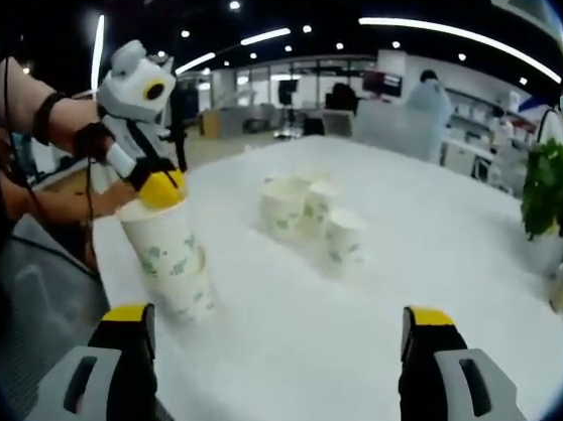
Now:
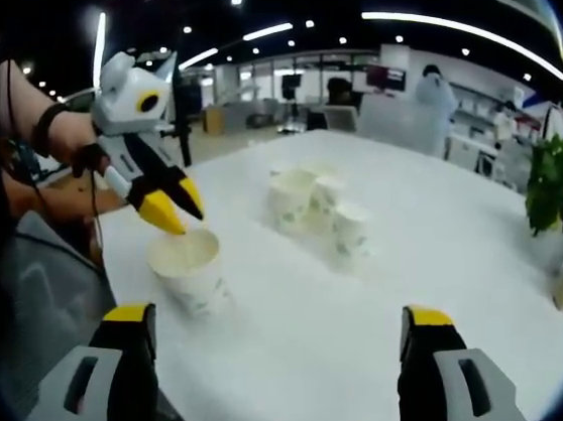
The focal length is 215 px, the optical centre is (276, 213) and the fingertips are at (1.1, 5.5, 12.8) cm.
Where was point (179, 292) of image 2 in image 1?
[171, 297]
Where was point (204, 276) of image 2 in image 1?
[196, 283]
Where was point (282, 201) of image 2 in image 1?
[276, 207]
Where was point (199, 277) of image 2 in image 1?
[190, 284]
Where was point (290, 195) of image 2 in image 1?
[283, 202]
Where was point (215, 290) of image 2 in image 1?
[208, 295]
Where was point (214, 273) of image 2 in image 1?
[206, 280]
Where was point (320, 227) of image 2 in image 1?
[313, 234]
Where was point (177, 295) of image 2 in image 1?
[169, 301]
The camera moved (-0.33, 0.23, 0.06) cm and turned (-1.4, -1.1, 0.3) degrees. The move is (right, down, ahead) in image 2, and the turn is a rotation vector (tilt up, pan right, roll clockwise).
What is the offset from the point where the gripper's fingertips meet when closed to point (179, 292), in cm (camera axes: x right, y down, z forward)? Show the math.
Match in image 1: (171, 297)
Lens distortion: too large to triangulate
Depth by eye ≈ 17.6 cm
Right of the camera ≈ -9.1 cm
Down from the camera ≈ 7.4 cm
Offset = (right, down, depth) - fingertips = (-9.1, 7.4, 17.6) - (1.1, 5.5, 12.8) = (-10.2, 1.9, 4.8) cm
Between the fingers? no
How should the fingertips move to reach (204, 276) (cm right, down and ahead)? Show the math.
Match in image 1: (196, 283)
Lens distortion: small
Corrected for the turn = (196, 283) rotated by (1.4, 1.1, -0.3) degrees = (202, 277)
Parallax in x = 202 - 204 = -2 px, too small to triangulate
Depth by eye ≈ 17.5 cm
Right of the camera ≈ -6.3 cm
Down from the camera ≈ 5.5 cm
Offset = (right, down, depth) - fingertips = (-6.3, 5.5, 17.5) - (1.1, 5.5, 12.8) = (-7.4, 0.0, 4.7) cm
Between the fingers? no
